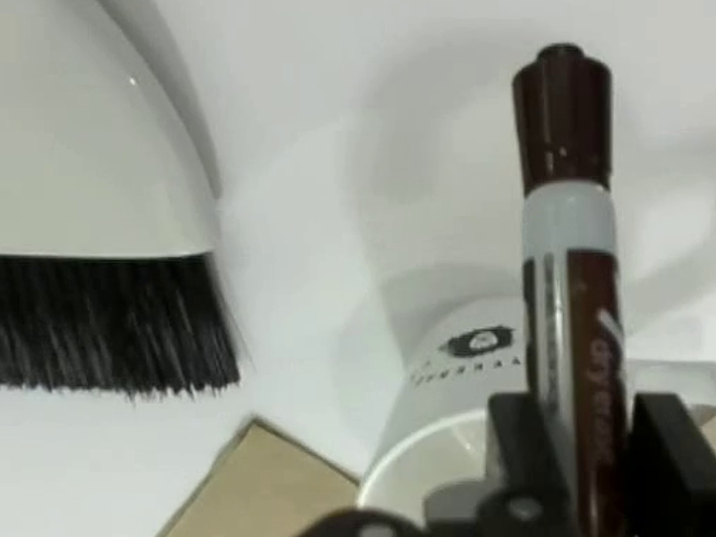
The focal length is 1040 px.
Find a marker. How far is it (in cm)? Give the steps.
Pixel: (564, 81)
Edges: (526, 321), (619, 316)
Span in the image = √((619 - 526)² + (321 - 316)²) = 93 px
True span ≈ 1.5 cm
Distance = focal length × true span / span in the image = 1040 × 1.5 / 93 = 16.8 cm
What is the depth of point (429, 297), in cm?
37.4
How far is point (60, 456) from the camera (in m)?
0.430
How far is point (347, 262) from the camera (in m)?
0.369
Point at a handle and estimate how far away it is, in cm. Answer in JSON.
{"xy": [703, 384], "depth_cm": 33.5}
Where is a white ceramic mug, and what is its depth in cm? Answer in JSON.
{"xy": [470, 351], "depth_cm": 32.5}
